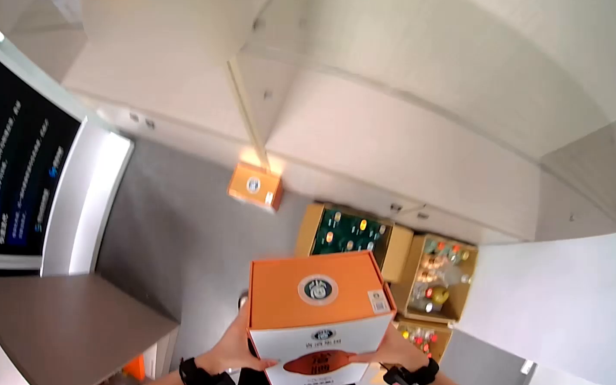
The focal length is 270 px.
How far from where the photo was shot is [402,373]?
35.2 centimetres

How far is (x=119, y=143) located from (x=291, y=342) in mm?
1513

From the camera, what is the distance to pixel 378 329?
0.970ft

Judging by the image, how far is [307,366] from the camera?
1.091 ft

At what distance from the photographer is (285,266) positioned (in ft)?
1.14

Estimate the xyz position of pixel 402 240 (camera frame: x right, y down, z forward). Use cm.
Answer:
(42.1, 21.9, 112.4)

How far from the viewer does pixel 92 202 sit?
45.13 inches

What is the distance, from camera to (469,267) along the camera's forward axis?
1085mm

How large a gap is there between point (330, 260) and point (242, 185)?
2.223 feet

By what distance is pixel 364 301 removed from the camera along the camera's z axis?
296mm

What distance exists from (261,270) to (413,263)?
971 mm

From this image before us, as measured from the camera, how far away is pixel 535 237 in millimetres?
744

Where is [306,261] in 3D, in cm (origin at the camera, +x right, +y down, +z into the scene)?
(-0.2, 9.4, 35.7)

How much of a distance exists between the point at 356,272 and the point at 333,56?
2.094 feet

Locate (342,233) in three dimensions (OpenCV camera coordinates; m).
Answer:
(0.144, 0.173, 1.107)

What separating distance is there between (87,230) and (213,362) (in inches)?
54.13

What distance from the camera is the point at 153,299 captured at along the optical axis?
115.5 centimetres

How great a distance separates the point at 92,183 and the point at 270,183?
3.690ft
